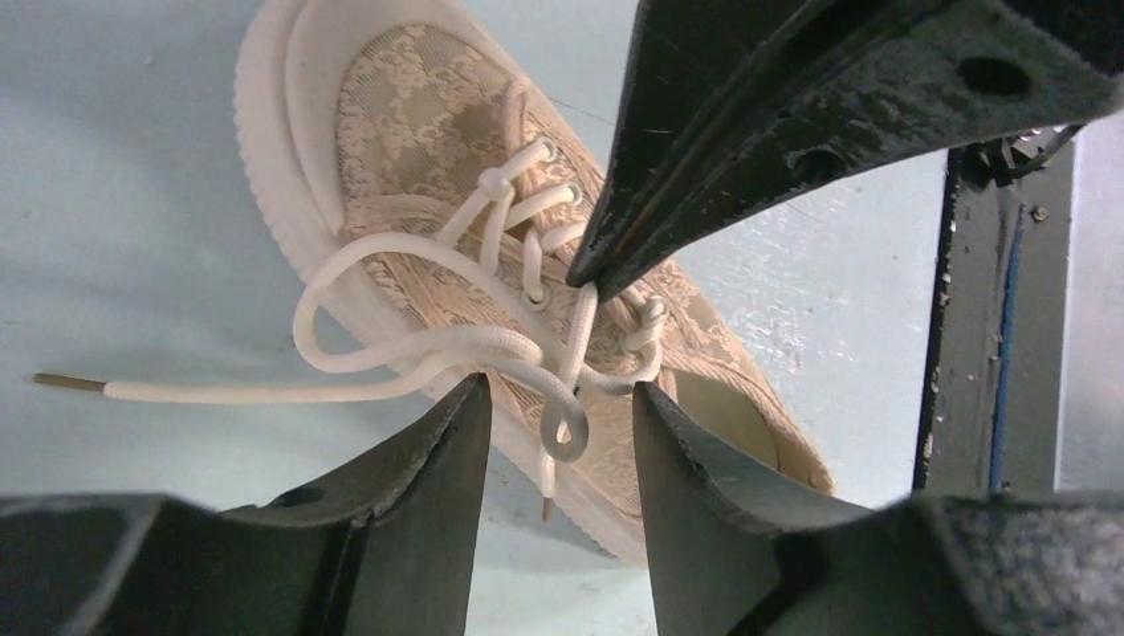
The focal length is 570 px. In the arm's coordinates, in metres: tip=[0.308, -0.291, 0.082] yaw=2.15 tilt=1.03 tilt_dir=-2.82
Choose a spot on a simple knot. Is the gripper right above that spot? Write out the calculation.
Simple knot: pixel (493, 182)
Where the gripper would land: (556, 387)
Offset right in the image ≈ -0.014 m
Offset up in the image ≈ 0.057 m
Image right, in the arm's axes = (cos(yaw), sin(yaw)) = (cos(2.15), sin(2.15)) = (-0.547, 0.837)
Image up, in the arm's axes = (-sin(yaw), cos(yaw)) = (-0.837, -0.547)
Move = offset right · image right + offset up · image up = -0.014 · (-0.547, 0.837) + 0.057 · (-0.837, -0.547) = (-0.040, -0.043) m
Target = tip + move = (0.308, -0.291) + (-0.040, -0.043) = (0.268, -0.334) m
Distance to move = √((-0.040)² + (-0.043)²) = 0.059 m
Lined up (within 0.02 m)? 0.059 ≥ 0.02, so no
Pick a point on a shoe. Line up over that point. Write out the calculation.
Shoe: pixel (403, 135)
Where the gripper would land: (556, 387)
Offset right in the image ≈ -0.038 m
Offset up in the image ≈ 0.070 m
Image right, in the arm's axes = (cos(yaw), sin(yaw)) = (cos(2.15), sin(2.15)) = (-0.547, 0.837)
Image up, in the arm's axes = (-sin(yaw), cos(yaw)) = (-0.837, -0.547)
Move = offset right · image right + offset up · image up = -0.038 · (-0.547, 0.837) + 0.070 · (-0.837, -0.547) = (-0.038, -0.070) m
Target = tip + move = (0.308, -0.291) + (-0.038, -0.070) = (0.270, -0.361) m
Distance to move = √((-0.038)² + (-0.070)²) = 0.080 m
Lined up before the move (within 0.02 m)? 0.080 ≥ 0.02, so no
